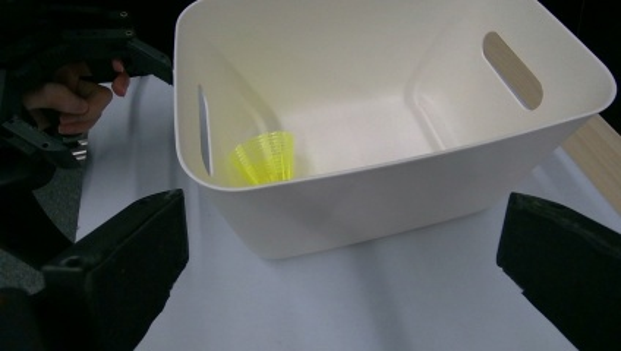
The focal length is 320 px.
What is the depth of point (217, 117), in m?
0.275
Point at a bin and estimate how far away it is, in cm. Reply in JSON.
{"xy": [425, 92], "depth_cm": 36.9}
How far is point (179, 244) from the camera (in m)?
0.084
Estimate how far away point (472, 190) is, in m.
0.233
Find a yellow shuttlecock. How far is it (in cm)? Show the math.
Pixel: (261, 157)
Endpoints: (230, 157), (293, 157)
Size in pixels = 293 − 230 = 63 px
Actual size ≈ 5.6 cm
Depth = focal length × actual size / size in pixels = 320 × 5.6 / 63 = 28.4 cm
